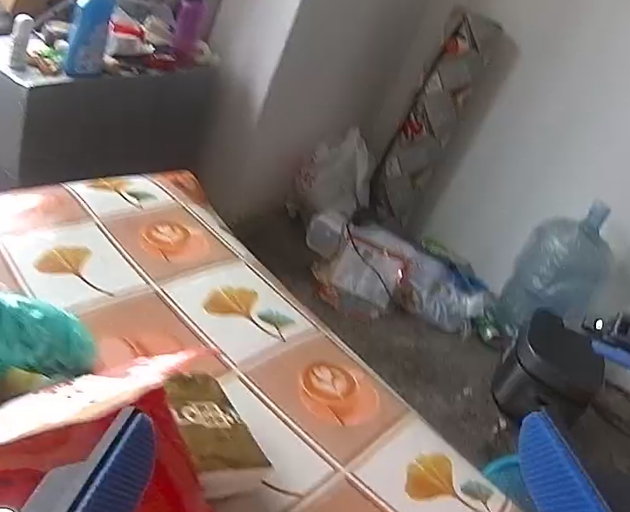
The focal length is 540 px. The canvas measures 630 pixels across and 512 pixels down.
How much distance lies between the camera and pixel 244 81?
1.350 metres

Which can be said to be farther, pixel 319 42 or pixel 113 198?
pixel 319 42

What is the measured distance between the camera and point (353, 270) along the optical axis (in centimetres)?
137.2

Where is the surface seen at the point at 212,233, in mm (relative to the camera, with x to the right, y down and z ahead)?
(-93, -21, 485)

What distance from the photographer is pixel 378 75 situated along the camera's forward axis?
1611 millimetres

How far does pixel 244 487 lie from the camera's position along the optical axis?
10.51 inches

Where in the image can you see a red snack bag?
(1, 477)

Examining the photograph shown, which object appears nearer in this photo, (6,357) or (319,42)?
(6,357)

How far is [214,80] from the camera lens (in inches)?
51.78

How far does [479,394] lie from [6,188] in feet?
3.767

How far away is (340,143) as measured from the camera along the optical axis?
1.618 metres

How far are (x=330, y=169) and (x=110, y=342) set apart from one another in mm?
1243

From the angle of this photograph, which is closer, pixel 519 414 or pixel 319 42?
pixel 519 414

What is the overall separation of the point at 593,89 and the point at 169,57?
116.4cm

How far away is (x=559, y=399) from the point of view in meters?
1.068

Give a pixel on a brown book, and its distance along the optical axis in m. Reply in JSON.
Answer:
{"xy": [214, 421], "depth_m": 0.268}

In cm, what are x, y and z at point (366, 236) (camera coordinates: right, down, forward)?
(14.0, -5.3, 145.3)

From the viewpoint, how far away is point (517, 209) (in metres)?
1.574

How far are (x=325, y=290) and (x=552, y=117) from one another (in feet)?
2.794
